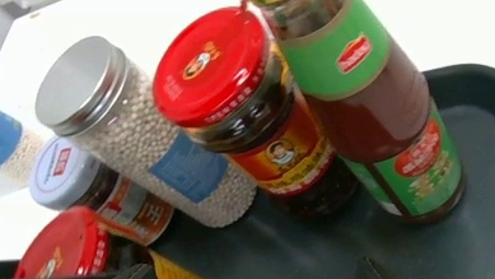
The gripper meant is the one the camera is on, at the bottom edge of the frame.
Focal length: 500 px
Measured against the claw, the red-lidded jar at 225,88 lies left.
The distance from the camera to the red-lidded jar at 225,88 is 22.3 centimetres.
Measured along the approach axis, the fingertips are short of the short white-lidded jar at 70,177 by 14.6 centimetres.
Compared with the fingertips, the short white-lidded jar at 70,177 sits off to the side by 12.6 centimetres left.
